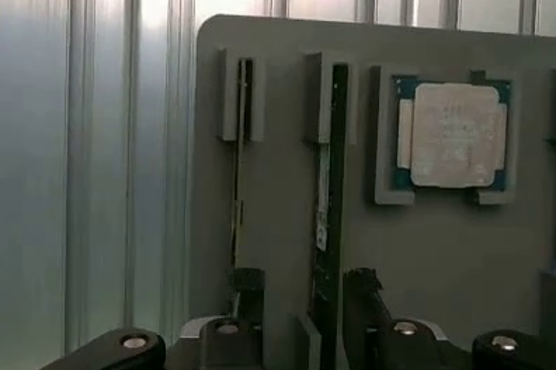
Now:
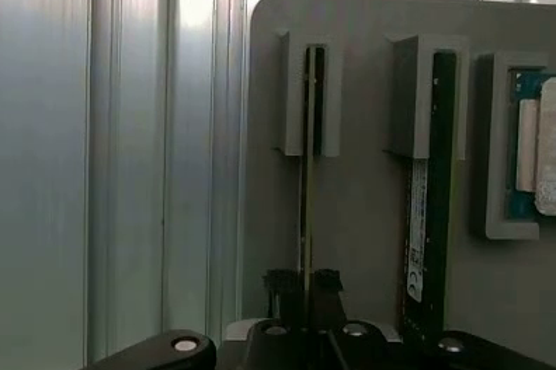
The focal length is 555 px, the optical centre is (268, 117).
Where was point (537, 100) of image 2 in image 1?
[412, 100]
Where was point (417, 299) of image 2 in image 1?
[323, 248]
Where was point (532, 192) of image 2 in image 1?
[409, 169]
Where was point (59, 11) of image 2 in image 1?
[44, 28]
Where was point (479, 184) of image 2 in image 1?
[370, 162]
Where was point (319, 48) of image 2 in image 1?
[248, 60]
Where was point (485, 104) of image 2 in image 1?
[374, 102]
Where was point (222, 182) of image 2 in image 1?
[174, 163]
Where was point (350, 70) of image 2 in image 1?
[273, 76]
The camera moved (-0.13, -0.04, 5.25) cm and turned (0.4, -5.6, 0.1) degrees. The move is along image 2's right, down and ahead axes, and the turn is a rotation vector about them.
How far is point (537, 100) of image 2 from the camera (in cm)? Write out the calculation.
Same point in image 1: (412, 100)
Lens distortion: small
Without the rotation = (412, 100) rotated by (-0.4, 5.6, -0.1) degrees = (472, 103)
Parallax in x = 472 - 537 = -65 px
Pixels from centre = 472 - 268 = 204 px
Depth = (focal length * move right - pixels from centre * move ahead) / parallax = (555 * (-0.13) - 204 * 5.25) / (-65) = (-72.15 - 1071) / (-65) = -1143.15 / (-65) = 17.6 cm
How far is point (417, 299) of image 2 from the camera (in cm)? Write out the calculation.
Same point in image 1: (323, 248)
Lens distortion: small
Without the rotation = (323, 248) rotated by (-0.4, 5.6, -0.1) degrees = (379, 254)
Parallax in y = 254 - 299 = -45 px
Pixels from centre = 254 - 117 = 137 px
Depth = (focal length * move down - pixels from centre * move ahead) / parallax = (555 * (-0.04) - 137 * 5.25) / (-45) = (-22.2 - 719.25) / (-45) = -741.45 / (-45) = 16.5 cm
